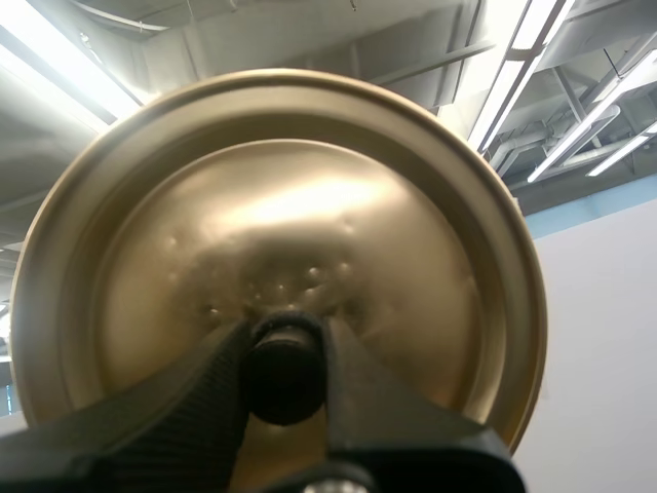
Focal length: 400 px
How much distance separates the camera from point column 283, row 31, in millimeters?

approximately 2146 mm

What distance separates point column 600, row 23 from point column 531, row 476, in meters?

approximately 2.814 m

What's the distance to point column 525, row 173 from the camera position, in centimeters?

approximately 466.8 cm

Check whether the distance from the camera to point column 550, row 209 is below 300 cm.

no

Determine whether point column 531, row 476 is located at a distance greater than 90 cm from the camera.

no

